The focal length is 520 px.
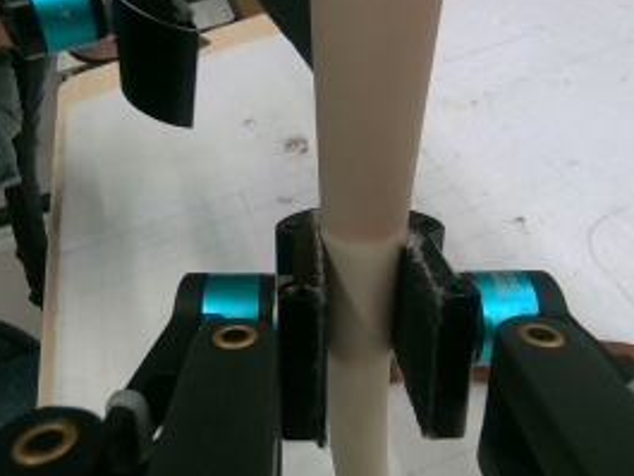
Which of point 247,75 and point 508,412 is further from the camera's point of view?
point 247,75

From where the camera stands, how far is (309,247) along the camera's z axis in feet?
0.284

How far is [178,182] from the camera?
1.170 ft

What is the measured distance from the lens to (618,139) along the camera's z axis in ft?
1.033

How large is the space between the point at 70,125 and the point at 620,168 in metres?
0.413

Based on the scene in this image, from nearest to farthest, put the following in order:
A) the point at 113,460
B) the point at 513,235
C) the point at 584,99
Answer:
the point at 113,460, the point at 513,235, the point at 584,99

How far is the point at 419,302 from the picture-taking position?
0.081 meters

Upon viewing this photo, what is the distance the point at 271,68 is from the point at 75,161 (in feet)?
0.585

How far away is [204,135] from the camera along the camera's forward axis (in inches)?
15.42

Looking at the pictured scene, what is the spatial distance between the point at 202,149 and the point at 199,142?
10 millimetres

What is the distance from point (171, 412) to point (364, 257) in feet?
0.134

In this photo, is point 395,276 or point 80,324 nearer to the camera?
point 395,276

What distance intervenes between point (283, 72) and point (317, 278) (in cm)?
38.6

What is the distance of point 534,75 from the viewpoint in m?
0.375

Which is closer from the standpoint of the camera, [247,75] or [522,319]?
[522,319]

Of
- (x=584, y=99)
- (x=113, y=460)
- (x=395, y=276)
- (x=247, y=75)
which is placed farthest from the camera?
(x=247, y=75)

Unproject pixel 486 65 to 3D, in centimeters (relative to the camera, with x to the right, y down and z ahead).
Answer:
(12.8, -13.0, 39.3)

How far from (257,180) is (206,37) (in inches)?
9.54

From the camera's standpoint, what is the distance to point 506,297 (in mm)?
77

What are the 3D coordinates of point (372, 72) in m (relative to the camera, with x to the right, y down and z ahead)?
(0.007, -0.021, 0.067)

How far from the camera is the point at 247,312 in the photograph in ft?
0.256

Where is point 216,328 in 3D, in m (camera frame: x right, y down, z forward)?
(-0.013, 0.012, 0.069)

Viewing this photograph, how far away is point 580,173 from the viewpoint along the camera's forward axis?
0.301 meters
